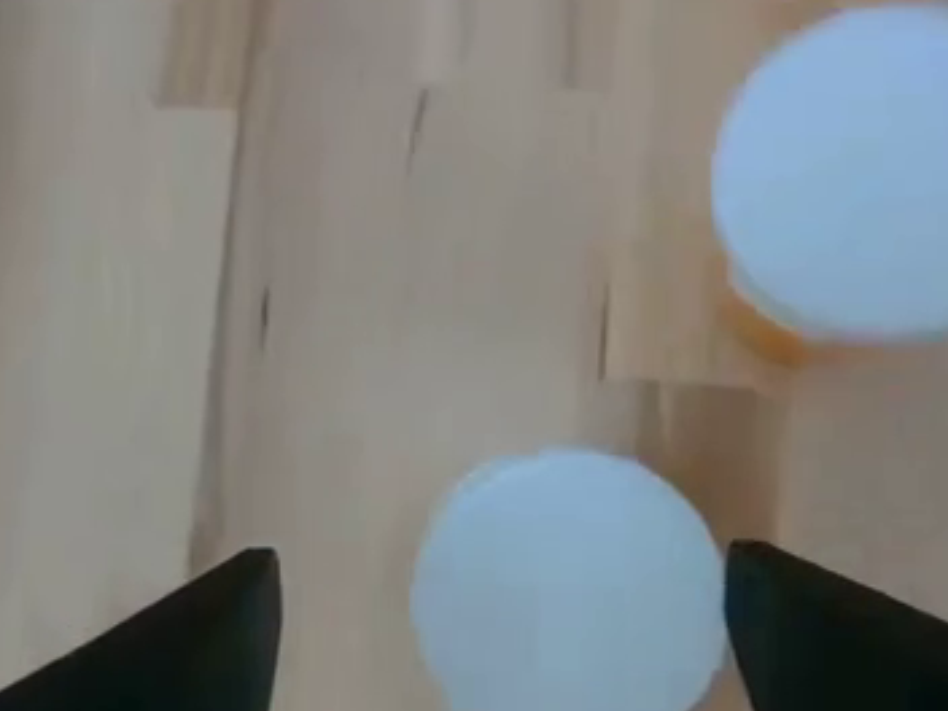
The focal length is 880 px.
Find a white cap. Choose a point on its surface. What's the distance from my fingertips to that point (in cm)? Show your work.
Where the fingertips would meet: at (498, 583), depth ≈ 11.0 cm
White cap: at (898, 149), depth ≈ 11.4 cm
Ahead = object depth − fingertip depth = 11.4 − 11.0 = 0.4 cm
Right of the fingertips ≈ 5.3 cm
Down from the fingertips ≈ -5.6 cm
Straight-line distance = √(ahead² + right² + down²) = √(0.4² + 5.3² + (-5.6)²) = 7.7 cm
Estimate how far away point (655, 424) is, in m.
0.18
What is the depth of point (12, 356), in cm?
22.4
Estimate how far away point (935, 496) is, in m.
0.17
